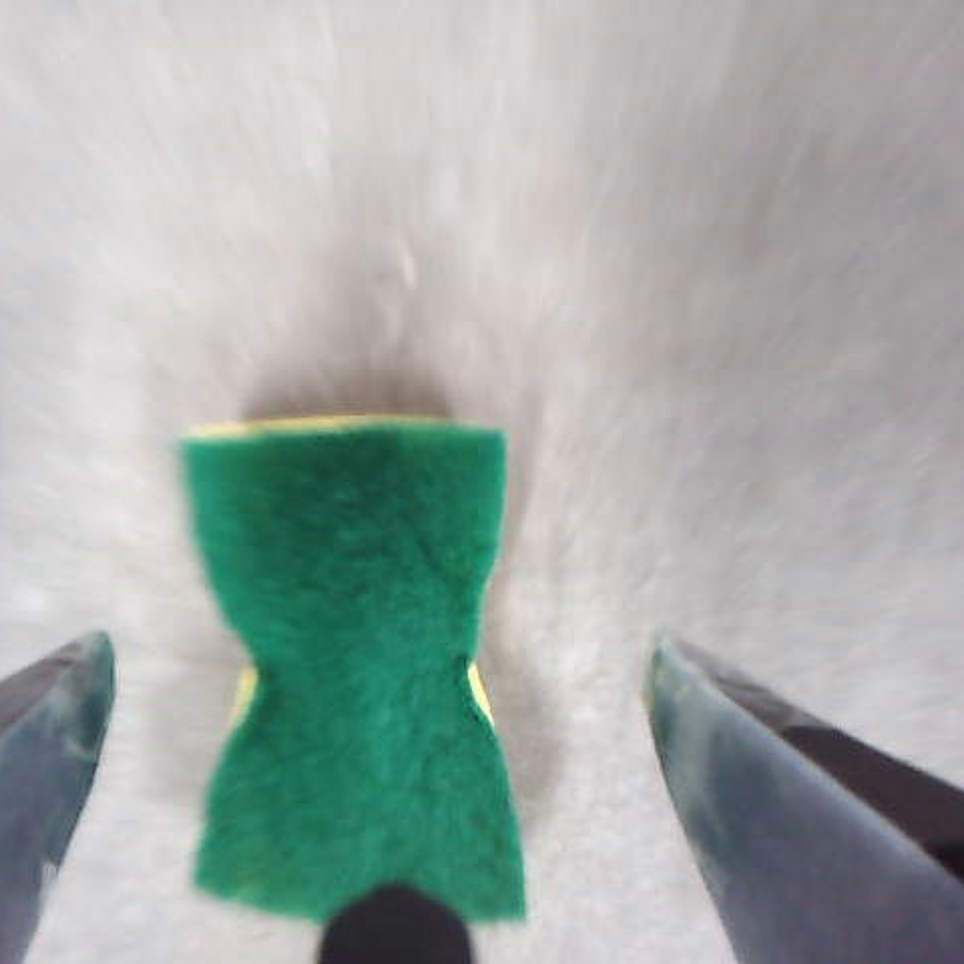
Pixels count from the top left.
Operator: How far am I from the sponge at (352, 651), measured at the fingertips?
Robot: 0.045 m in a straight line.
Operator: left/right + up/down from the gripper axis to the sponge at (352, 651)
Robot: The gripper should go 0.005 m to the left and 0.023 m down.
